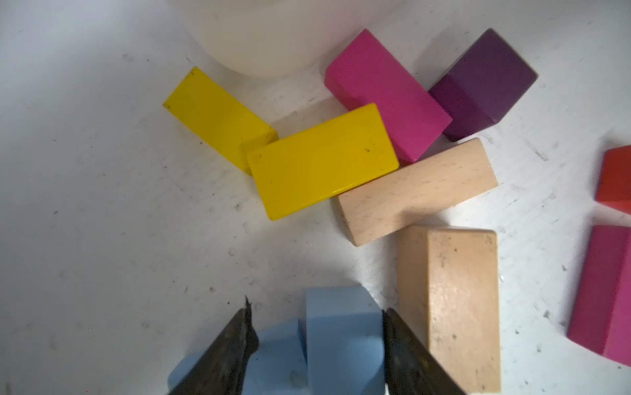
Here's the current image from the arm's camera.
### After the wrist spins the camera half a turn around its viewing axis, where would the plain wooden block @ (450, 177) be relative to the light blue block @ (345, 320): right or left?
left

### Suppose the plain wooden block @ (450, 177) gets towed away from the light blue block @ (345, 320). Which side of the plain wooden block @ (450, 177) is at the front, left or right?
right

